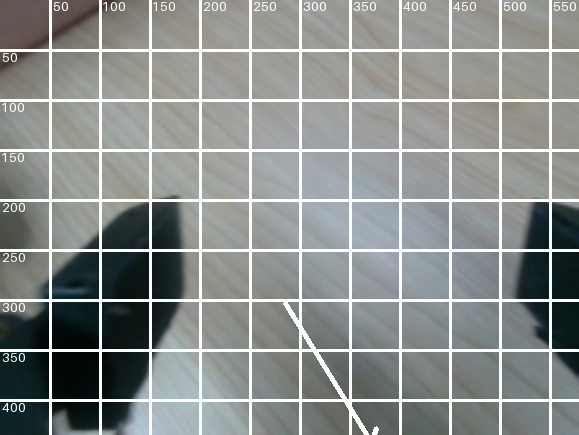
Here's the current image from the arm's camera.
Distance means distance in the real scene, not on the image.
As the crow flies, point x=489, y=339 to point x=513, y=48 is 14.3 centimeters.
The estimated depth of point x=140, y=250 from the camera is 7.8 centimeters.
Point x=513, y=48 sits 21.8 centimeters from the camera.
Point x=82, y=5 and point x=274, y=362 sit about 23.0 centimeters from each other.
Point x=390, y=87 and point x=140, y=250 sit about 16.9 centimeters from each other.
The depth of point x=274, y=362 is 16.0 centimeters.
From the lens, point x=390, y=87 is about 21.5 centimeters away.
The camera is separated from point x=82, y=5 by 26.6 centimeters.
